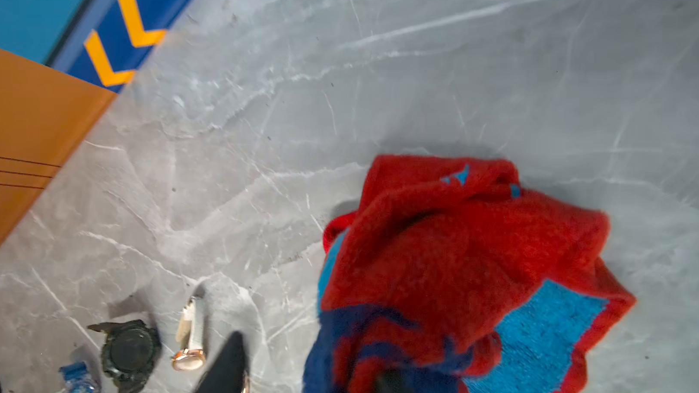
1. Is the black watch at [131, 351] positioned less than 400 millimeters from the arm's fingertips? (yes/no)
Yes.
